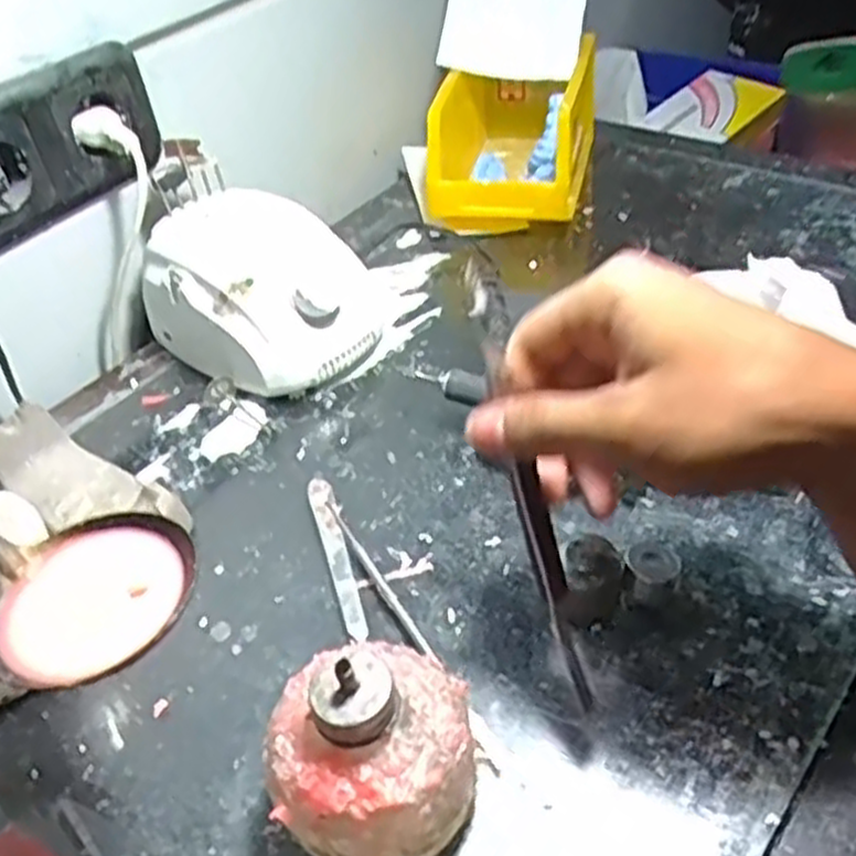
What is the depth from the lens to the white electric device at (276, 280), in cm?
55.0
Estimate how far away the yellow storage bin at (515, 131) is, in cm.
67.2
